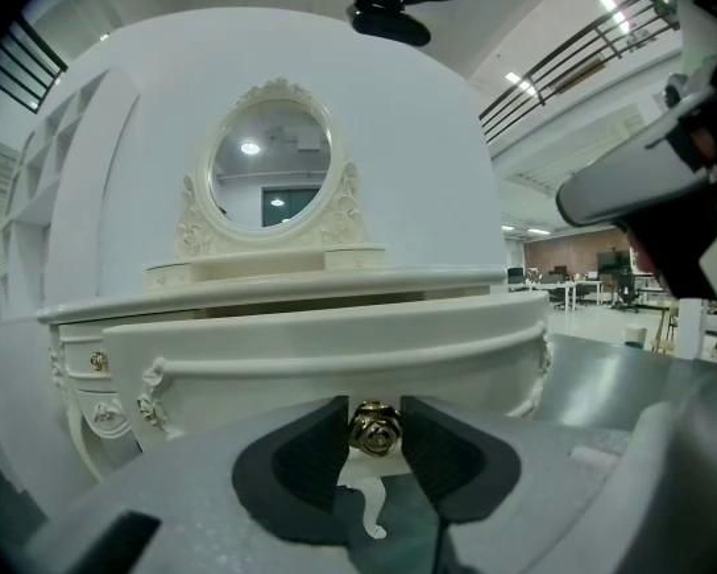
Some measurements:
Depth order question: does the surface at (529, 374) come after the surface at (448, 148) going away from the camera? No.
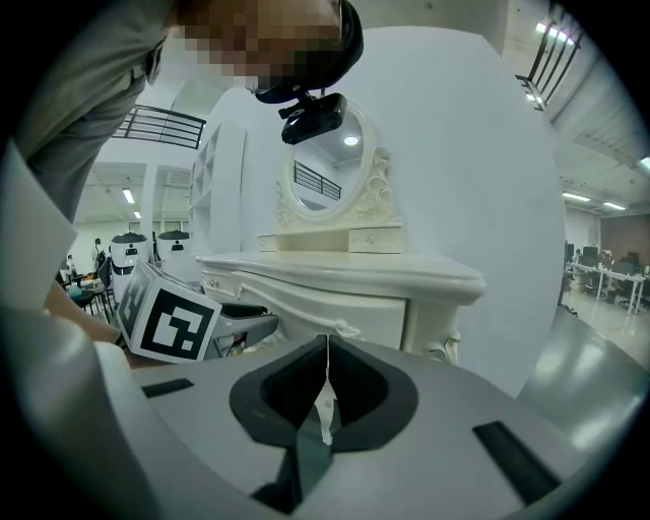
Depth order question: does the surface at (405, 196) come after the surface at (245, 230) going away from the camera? No.
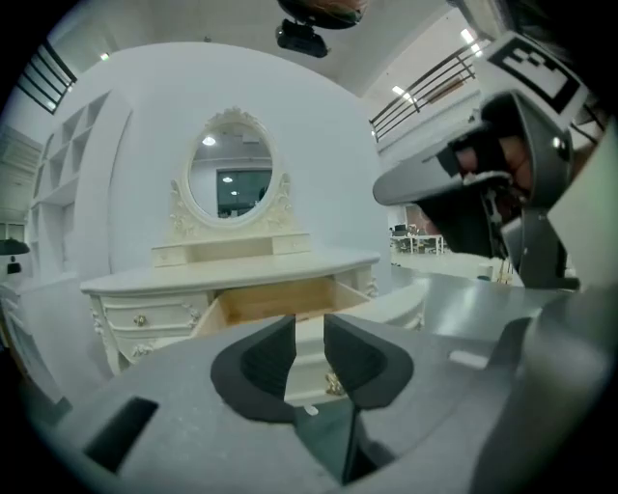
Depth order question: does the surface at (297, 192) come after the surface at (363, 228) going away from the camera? No.
